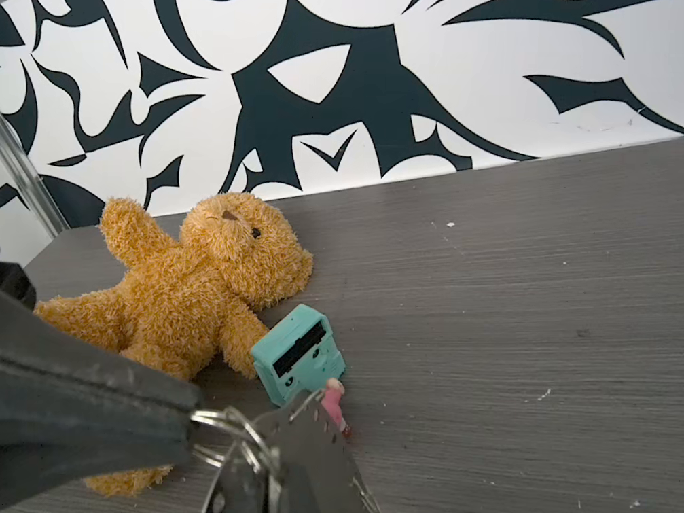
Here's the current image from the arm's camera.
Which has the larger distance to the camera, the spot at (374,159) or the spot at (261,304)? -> The spot at (374,159).
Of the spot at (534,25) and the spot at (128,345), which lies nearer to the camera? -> The spot at (128,345).
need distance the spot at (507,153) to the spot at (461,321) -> 0.290 metres.
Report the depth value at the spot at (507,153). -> 0.614 metres.
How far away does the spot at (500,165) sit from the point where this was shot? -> 0.588 metres.
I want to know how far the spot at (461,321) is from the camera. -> 0.409 metres.
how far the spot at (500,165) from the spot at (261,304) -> 0.336 metres.
